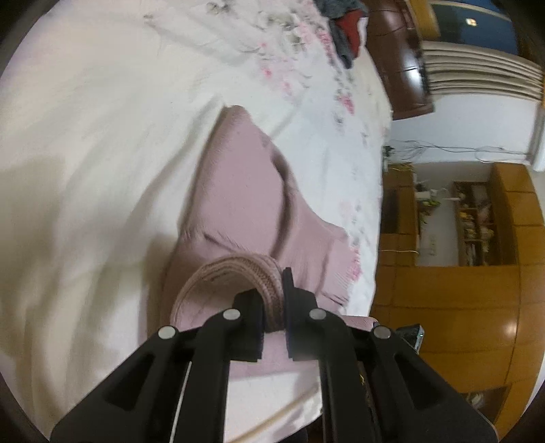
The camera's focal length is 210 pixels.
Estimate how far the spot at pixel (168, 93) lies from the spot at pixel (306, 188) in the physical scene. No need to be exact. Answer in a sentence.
The actual distance between the spot at pixel (306, 188) and the spot at pixel (168, 93) is close to 28 centimeters.
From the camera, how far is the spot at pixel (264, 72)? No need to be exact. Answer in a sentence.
The image puts the spot at pixel (264, 72) at a depth of 27 centimeters.
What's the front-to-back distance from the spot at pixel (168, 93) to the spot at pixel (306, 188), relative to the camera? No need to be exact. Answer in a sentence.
In this image, the spot at pixel (306, 188) is behind the spot at pixel (168, 93) by roughly 23 centimeters.
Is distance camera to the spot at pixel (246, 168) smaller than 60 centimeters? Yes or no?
yes
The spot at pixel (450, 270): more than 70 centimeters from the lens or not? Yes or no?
yes
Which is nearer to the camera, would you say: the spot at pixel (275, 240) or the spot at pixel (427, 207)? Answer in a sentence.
Of the spot at pixel (275, 240) and the spot at pixel (427, 207), the camera is closer to the spot at pixel (275, 240).
